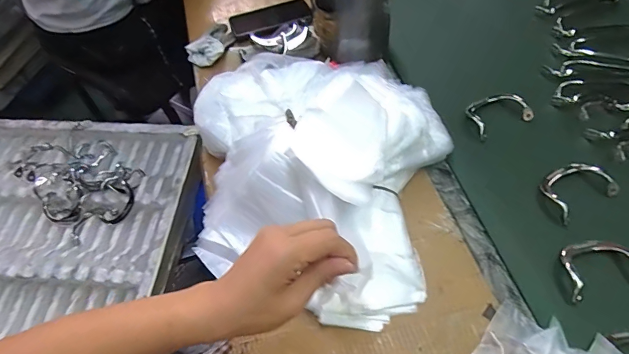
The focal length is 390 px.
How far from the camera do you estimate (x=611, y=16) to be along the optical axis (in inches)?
28.49

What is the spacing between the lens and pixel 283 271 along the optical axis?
288 millimetres

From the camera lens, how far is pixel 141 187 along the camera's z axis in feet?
2.674

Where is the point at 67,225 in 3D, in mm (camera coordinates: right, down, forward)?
(-512, 101, 810)

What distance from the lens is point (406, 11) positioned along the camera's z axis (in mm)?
638

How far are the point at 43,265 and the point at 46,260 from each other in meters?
0.010

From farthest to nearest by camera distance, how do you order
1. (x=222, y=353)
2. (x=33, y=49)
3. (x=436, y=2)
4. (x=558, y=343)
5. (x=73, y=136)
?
(x=33, y=49) → (x=73, y=136) → (x=436, y=2) → (x=222, y=353) → (x=558, y=343)

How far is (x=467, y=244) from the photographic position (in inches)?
20.46

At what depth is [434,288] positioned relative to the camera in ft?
1.615

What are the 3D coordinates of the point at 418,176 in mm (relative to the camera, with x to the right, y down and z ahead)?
(151, 0, 567)

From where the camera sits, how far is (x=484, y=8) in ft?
2.144

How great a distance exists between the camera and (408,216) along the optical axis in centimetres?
53.3

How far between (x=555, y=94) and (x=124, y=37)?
94.7 cm

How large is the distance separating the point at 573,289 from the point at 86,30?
1.069 metres

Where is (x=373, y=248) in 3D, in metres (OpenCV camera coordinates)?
(0.073, 0.089, 0.482)

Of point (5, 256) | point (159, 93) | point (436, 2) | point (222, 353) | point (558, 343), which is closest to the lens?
point (558, 343)

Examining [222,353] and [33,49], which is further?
[33,49]

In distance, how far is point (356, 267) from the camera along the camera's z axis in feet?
1.040

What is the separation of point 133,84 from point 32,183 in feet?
1.238

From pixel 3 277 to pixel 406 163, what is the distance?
772mm

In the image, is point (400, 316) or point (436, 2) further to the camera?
point (436, 2)

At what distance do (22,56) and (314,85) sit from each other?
1494 mm
